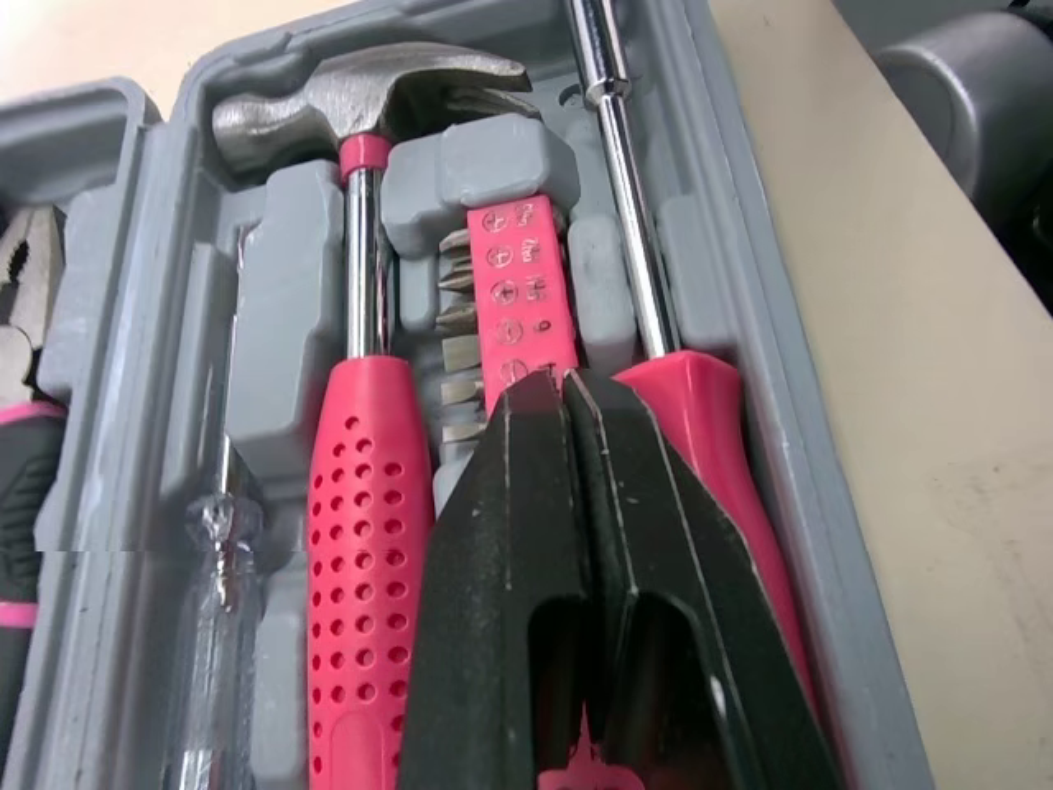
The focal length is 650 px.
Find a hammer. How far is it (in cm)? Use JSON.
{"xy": [361, 97], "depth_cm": 14.5}
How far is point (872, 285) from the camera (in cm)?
11.2
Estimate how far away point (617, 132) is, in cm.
12.6
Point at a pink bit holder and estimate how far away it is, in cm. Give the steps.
Position in the image: (522, 297)
Opposite edges: (476, 308), (568, 298)
Apparent size = sqrt((568 - 476)^2 + (308 - 298)^2) = 93 px
True size ≈ 1.6 cm
Distance from the camera = focal length * true size / apparent size = 650 * 1.6 / 93 = 11.2 cm
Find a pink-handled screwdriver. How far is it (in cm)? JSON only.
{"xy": [708, 445], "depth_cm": 9.3}
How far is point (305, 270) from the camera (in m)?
0.128
